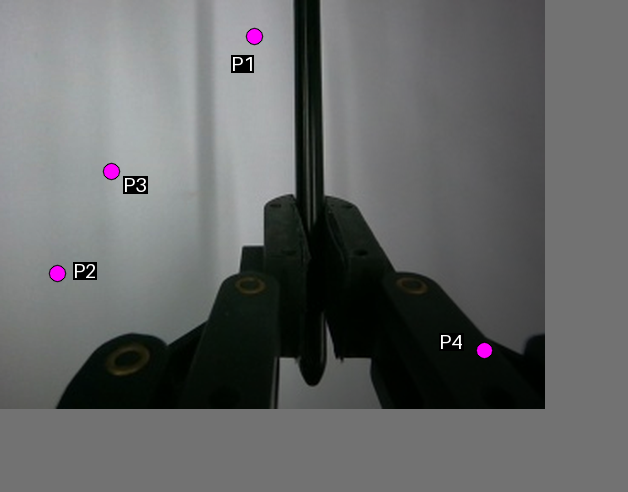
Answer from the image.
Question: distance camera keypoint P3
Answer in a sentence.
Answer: The camera sees keypoint P3 at a depth of 14.7 cm.

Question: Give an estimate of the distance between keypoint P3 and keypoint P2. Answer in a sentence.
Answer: Between keypoint P3 and keypoint P2, the distance is 4.3 cm.

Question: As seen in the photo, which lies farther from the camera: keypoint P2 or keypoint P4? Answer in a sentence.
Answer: Of keypoint P2 and keypoint P4, the one sitting further away is keypoint P2.

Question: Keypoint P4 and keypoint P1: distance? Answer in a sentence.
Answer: Measured in 3D, the distance from keypoint P4 to keypoint P1 is 16.2 cm.

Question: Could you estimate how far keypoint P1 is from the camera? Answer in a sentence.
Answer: The camera is separated from keypoint P1 by 17.4 cm.

